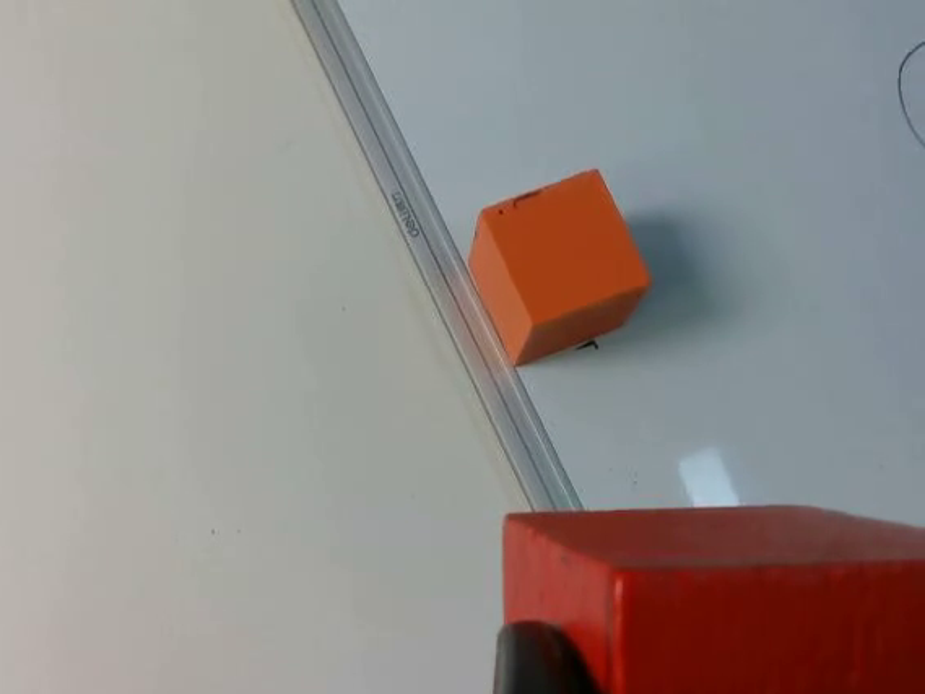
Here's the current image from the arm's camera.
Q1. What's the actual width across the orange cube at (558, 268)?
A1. 6.5 cm

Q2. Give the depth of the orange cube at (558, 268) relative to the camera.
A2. 37.2 cm

